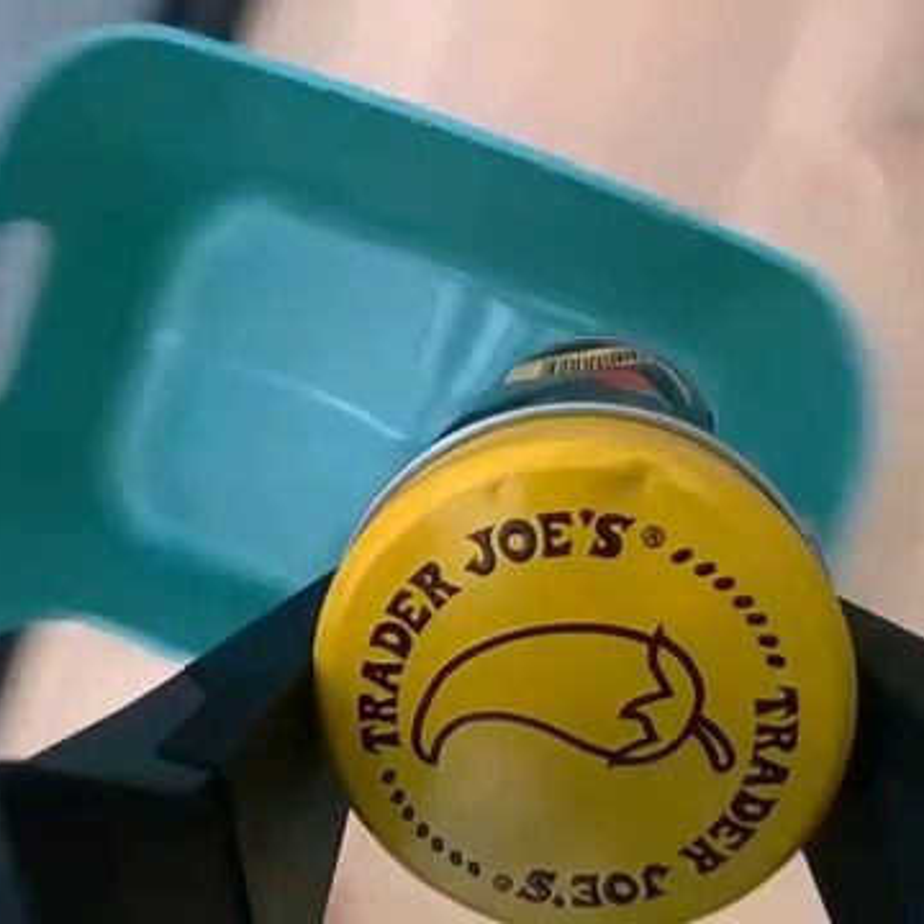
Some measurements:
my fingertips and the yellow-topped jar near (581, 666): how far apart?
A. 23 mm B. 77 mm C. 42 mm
C.
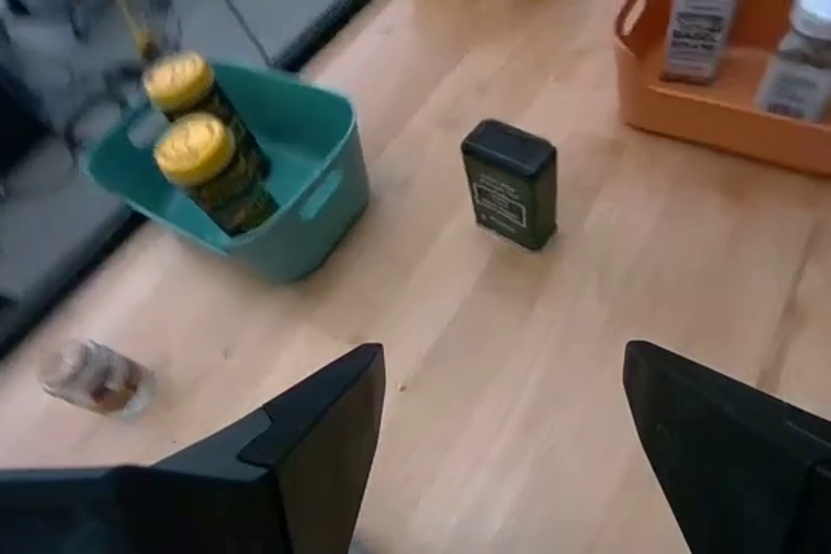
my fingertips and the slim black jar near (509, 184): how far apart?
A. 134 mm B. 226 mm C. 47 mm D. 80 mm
B.
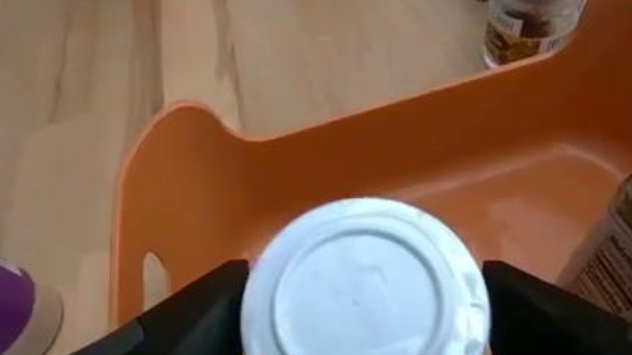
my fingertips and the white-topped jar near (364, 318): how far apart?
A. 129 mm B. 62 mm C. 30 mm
C.
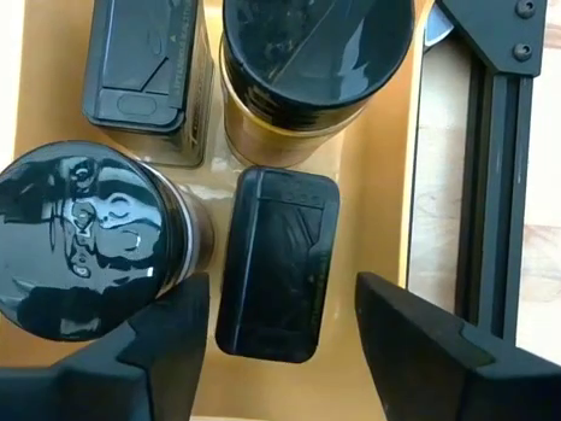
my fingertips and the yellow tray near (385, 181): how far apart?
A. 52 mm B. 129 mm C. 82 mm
C.
